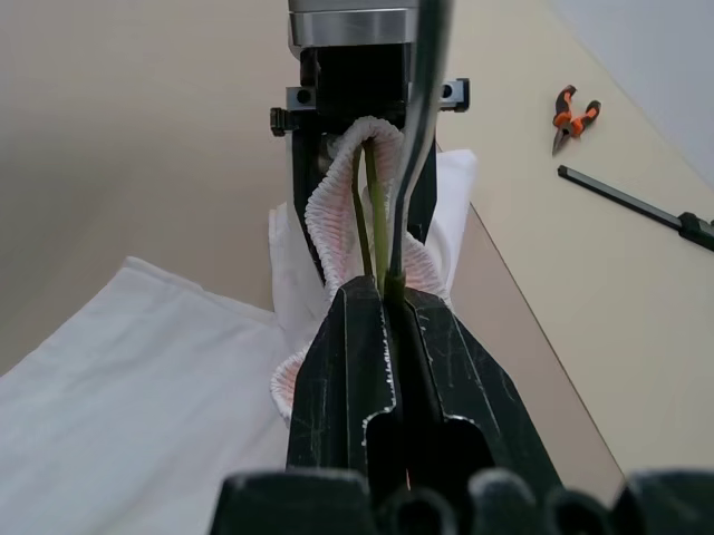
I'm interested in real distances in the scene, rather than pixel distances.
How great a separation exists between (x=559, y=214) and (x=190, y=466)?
15.84 inches

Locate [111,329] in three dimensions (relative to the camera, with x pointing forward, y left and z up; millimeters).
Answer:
(259, 140, -40)

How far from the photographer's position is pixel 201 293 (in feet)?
0.94

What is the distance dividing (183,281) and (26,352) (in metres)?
0.09

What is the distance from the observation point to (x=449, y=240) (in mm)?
353

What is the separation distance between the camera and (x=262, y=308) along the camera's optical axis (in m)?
0.29

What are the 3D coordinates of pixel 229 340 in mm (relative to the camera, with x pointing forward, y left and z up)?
(273, 75, -48)

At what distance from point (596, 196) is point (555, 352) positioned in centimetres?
22.5

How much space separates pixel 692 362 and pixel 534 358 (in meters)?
0.17

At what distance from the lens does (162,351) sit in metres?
0.26

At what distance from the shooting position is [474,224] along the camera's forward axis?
40.5 cm

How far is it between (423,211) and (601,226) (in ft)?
1.14

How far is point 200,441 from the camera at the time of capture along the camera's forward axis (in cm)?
23.8

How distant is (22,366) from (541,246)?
0.41m

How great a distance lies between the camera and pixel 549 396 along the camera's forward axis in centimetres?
32.7

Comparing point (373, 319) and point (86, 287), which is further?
point (86, 287)

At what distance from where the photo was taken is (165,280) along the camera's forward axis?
11.18 inches

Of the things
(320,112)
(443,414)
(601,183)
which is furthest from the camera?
(601,183)

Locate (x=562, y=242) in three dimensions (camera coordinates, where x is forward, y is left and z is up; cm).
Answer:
(43.2, -20.6, 1.9)

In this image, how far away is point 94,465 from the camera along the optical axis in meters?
0.22

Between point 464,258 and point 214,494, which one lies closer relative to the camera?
point 214,494

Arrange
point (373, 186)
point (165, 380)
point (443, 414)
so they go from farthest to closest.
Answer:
1. point (165, 380)
2. point (373, 186)
3. point (443, 414)
